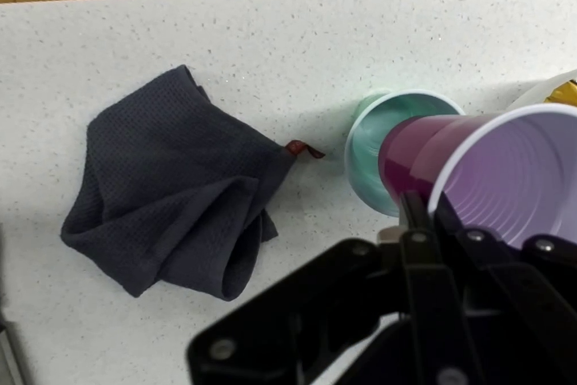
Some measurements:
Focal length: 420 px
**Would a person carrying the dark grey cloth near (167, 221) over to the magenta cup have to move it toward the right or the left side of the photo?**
Right

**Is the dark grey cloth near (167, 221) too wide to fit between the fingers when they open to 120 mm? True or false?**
True

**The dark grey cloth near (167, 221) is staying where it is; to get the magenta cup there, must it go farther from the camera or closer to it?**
Farther

